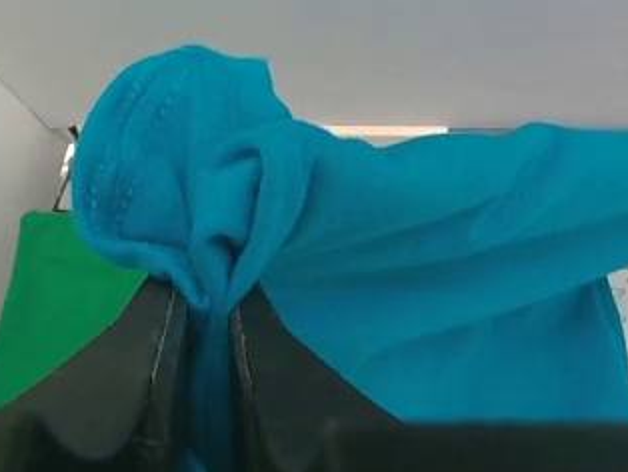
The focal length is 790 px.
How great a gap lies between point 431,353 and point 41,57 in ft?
0.993

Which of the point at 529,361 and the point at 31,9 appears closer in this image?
the point at 529,361

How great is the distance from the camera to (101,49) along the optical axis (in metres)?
0.414

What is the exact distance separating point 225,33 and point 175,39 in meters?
0.030

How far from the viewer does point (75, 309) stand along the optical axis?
39.8 cm

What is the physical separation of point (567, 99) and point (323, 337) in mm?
256

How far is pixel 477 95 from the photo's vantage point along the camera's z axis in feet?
1.315

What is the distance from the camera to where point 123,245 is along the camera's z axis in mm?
126

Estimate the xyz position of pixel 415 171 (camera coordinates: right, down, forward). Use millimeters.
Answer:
(23, -15, 184)

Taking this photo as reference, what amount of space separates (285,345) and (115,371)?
0.022m

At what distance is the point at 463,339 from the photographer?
24.7 cm

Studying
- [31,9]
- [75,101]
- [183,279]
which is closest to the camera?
[183,279]

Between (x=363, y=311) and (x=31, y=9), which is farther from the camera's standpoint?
(x=31, y=9)

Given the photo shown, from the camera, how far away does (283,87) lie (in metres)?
0.421

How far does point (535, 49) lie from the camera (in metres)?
0.364

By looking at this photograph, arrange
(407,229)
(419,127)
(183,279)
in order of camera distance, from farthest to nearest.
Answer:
(419,127)
(407,229)
(183,279)

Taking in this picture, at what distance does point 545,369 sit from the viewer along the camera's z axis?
0.925 ft

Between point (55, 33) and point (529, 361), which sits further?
point (55, 33)

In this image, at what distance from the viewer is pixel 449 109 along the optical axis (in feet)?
1.361

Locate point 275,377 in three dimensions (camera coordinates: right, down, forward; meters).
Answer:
(-0.005, 0.016, 0.090)

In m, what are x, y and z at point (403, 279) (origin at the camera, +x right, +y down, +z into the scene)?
(0.021, 0.010, 0.195)

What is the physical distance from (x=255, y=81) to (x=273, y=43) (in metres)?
0.245

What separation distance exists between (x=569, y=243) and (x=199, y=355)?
0.140 m
